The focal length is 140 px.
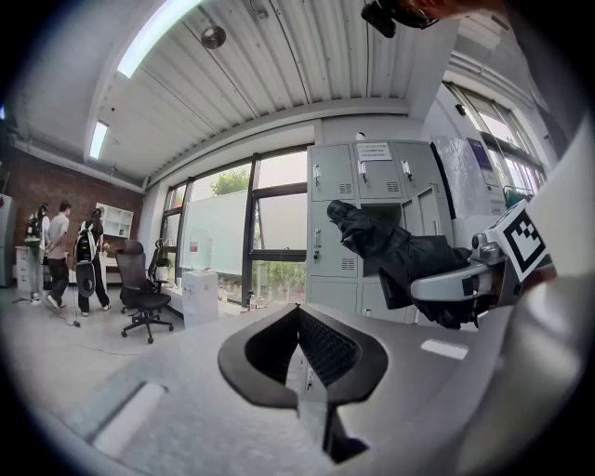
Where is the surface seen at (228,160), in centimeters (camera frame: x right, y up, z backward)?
(-121.7, 133.8, -215.2)

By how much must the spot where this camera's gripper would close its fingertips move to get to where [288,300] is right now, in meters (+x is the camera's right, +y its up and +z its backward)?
(-0.112, -0.721, -1.478)

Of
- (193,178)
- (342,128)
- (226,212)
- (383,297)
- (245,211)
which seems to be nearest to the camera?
(383,297)

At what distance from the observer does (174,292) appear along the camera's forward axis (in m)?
1.743

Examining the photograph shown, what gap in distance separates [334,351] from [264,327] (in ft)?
0.141

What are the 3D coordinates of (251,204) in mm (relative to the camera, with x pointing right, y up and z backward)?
(-635, 432, -1866)

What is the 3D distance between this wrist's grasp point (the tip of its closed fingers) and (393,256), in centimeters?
13.5

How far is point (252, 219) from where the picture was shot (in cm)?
185.3

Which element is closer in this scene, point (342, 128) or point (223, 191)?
point (342, 128)

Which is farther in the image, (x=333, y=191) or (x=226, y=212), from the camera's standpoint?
(x=226, y=212)

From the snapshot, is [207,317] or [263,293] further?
[263,293]

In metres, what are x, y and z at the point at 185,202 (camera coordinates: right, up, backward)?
(-2.341, 0.712, -2.442)

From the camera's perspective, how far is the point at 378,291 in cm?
67.3

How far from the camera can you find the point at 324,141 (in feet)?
4.649

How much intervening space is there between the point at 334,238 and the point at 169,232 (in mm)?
3652

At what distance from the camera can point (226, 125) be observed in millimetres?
1721

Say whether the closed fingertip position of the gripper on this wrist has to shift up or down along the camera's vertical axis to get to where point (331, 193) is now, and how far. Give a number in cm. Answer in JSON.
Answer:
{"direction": "up", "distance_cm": 31.4}

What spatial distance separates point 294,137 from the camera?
5.615ft

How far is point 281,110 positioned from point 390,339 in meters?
2.344

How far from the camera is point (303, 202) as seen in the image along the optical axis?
1.758 meters

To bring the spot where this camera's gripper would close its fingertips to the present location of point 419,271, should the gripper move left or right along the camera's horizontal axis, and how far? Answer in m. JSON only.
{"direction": "right", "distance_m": 0.142}

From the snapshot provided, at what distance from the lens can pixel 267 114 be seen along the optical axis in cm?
159.8

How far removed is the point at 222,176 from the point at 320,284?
2.551 meters

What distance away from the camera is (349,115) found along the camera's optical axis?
138.2 centimetres

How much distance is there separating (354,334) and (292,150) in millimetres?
2271

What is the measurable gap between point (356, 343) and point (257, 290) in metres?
1.877

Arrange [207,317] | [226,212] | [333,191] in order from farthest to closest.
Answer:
[226,212] > [207,317] > [333,191]
